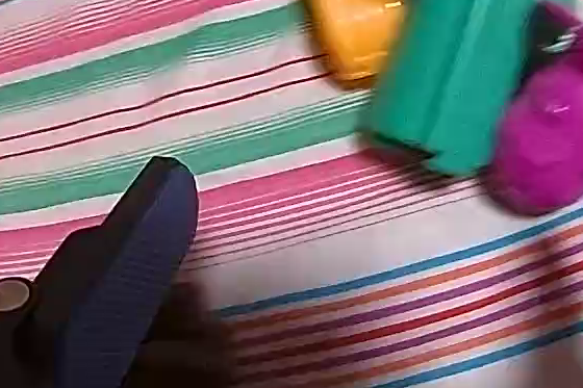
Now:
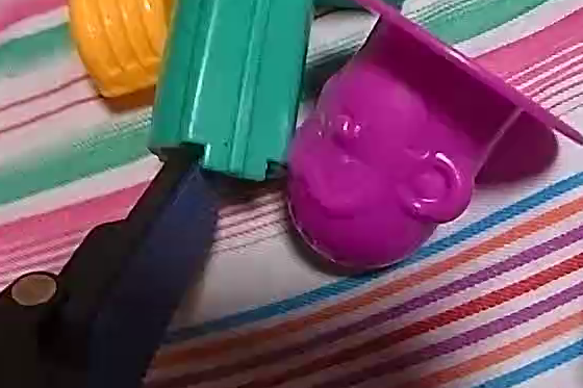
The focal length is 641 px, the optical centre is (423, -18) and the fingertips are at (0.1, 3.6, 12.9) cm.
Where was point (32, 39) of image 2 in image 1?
[237, 23]
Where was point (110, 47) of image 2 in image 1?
[358, 39]
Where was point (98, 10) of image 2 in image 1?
[345, 9]
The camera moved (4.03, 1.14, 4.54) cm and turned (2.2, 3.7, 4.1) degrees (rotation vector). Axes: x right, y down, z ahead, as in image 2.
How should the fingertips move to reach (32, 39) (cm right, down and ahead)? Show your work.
Same point in image 1: (237, 23)
Lens distortion: too large to triangulate
Depth by eye ≈ 17.1 cm
Right of the camera ≈ -12.0 cm
Down from the camera ≈ 1.7 cm
Offset = (right, down, depth) − fingertips = (-12.0, 1.7, 17.1) − (0.1, 3.6, 12.9) = (-12.1, -1.9, 4.2) cm
Would the fingertips close on that exact spot? no
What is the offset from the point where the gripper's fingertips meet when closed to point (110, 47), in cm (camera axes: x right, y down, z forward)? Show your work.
Same point in image 1: (358, 39)
Lens distortion: too large to triangulate
Depth by eye ≈ 13.9 cm
Right of the camera ≈ -7.4 cm
Down from the camera ≈ 1.5 cm
Offset = (right, down, depth) − fingertips = (-7.4, 1.5, 13.9) − (0.1, 3.6, 12.9) = (-7.5, -2.1, 1.0) cm
Would the fingertips close on that exact spot? no
